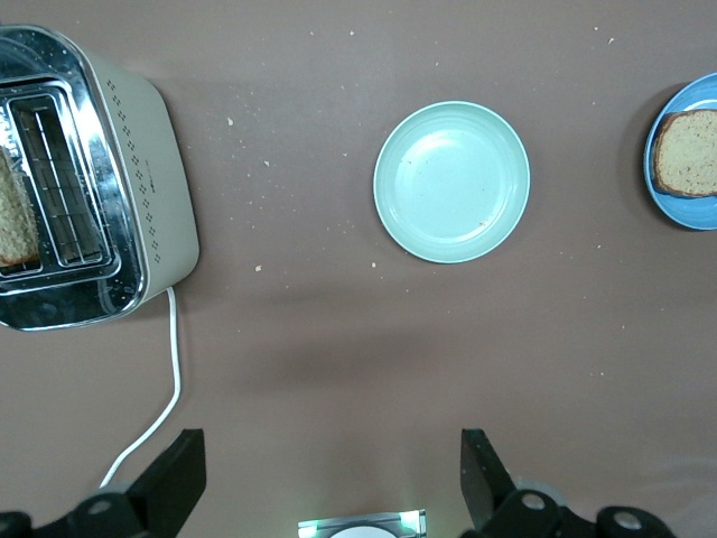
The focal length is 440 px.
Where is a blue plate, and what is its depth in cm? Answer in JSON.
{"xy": [452, 178], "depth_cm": 55.6}
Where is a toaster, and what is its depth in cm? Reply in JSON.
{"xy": [98, 218], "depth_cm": 36.8}
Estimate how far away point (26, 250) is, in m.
0.370
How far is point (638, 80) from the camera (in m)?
0.550
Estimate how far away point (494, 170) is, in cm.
55.5
